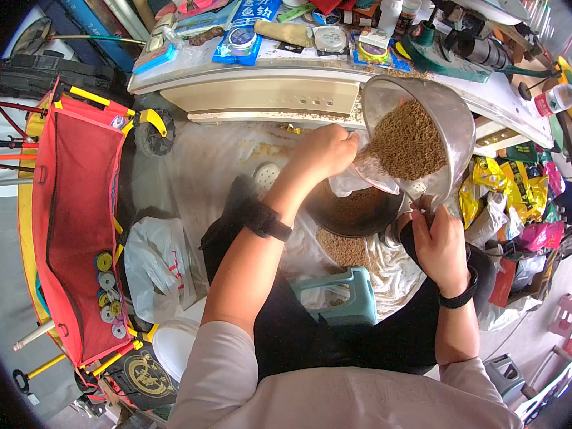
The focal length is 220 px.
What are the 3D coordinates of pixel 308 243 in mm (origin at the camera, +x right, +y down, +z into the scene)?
(84, 106, 798)

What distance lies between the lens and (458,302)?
0.21 m

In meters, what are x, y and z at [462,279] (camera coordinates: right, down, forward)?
(0.231, 0.088, 0.209)

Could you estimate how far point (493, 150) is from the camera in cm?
54.2

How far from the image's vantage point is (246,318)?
10.54 inches

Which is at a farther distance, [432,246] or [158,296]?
[158,296]

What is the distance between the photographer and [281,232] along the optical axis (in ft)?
0.88

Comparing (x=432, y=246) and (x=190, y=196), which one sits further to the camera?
(x=190, y=196)

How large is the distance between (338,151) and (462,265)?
0.747ft

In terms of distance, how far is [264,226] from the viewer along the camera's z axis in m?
0.26

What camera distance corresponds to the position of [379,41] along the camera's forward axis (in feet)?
0.98

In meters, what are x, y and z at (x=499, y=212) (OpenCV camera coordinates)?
(0.846, -0.003, 0.555)

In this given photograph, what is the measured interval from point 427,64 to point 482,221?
68.2 cm

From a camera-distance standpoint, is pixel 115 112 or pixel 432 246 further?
pixel 115 112

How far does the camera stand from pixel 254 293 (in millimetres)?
270

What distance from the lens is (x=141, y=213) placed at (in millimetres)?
920

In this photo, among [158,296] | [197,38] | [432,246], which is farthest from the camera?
[158,296]

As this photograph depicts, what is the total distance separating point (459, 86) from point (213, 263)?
0.59m

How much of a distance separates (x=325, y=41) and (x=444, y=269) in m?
0.44

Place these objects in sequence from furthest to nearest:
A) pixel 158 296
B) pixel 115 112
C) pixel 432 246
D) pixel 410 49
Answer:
1. pixel 158 296
2. pixel 115 112
3. pixel 410 49
4. pixel 432 246

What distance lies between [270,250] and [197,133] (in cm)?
77.8

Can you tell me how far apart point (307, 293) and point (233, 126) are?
2.394 feet

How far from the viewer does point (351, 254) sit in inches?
30.51
